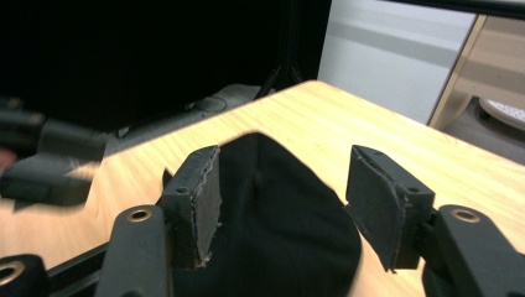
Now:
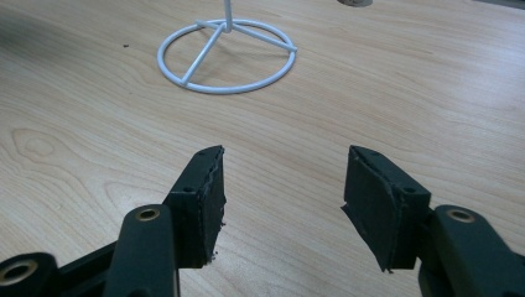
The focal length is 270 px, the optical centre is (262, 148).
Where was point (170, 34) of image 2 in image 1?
out of view
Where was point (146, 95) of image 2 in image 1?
out of view
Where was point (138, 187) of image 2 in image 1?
out of view
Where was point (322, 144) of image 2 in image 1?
out of view
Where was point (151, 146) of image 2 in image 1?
out of view
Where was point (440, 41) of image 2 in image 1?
out of view
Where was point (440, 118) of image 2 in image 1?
out of view
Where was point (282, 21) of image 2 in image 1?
out of view
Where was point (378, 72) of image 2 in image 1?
out of view
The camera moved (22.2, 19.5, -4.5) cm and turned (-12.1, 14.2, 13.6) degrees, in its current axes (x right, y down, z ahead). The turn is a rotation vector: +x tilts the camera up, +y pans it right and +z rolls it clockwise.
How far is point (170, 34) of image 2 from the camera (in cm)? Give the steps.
Same point in image 1: out of view, so can't triangulate
Depth ≈ 29.8 cm
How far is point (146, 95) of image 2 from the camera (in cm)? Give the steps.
Same point in image 1: out of view, so can't triangulate
Depth ≈ 22.6 cm
